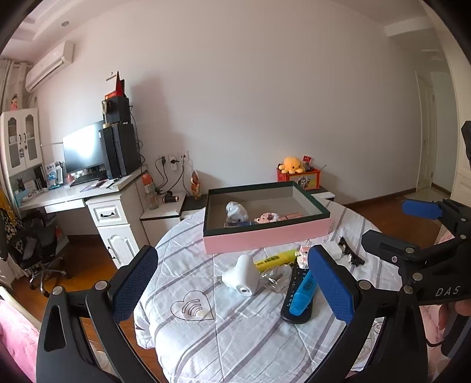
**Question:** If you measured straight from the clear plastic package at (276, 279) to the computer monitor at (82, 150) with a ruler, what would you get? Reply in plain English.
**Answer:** The estimated distance from the computer monitor at (82, 150) to the clear plastic package at (276, 279) is 1.64 m.

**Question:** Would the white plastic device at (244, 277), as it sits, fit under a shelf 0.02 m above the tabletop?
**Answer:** No.

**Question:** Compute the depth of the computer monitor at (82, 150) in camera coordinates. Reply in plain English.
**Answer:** From the lens, the computer monitor at (82, 150) is about 1.11 m away.

